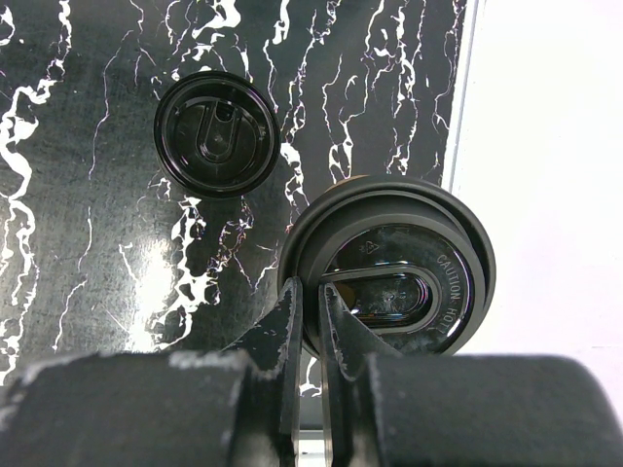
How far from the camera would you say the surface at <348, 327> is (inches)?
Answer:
about 3.7 in
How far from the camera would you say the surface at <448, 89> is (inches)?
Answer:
about 16.9 in
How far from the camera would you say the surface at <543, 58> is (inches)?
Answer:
about 15.6 in
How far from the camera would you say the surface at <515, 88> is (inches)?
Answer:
about 16.7 in
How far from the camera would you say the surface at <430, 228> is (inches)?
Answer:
about 5.4 in
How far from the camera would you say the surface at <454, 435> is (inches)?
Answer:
about 1.2 in
